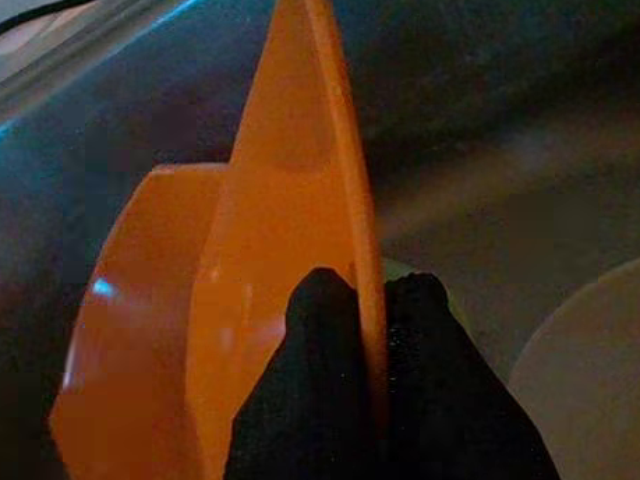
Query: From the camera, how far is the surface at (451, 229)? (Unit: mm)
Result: About 303 mm from the camera.
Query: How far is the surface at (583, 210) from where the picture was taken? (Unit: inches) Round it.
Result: Maybe 11 in.
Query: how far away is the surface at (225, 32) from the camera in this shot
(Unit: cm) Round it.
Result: Estimated at 26 cm.
